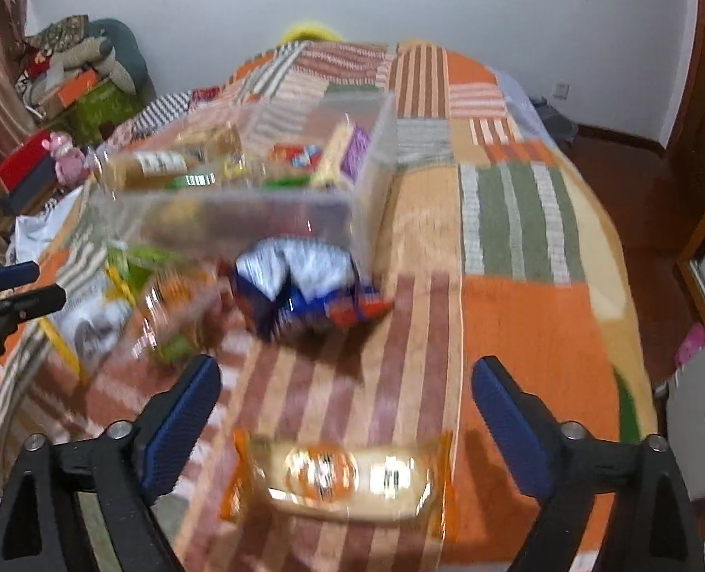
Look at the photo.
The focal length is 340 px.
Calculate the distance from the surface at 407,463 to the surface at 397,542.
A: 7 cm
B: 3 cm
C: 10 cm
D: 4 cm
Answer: D
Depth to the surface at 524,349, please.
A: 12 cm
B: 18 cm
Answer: B
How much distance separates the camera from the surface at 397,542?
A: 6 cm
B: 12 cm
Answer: B
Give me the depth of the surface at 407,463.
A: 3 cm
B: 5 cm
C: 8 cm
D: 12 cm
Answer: D
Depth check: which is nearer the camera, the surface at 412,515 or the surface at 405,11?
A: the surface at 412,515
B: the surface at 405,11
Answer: A
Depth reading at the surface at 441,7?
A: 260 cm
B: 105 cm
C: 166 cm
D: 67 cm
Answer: B
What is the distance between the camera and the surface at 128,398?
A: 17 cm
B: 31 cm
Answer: A
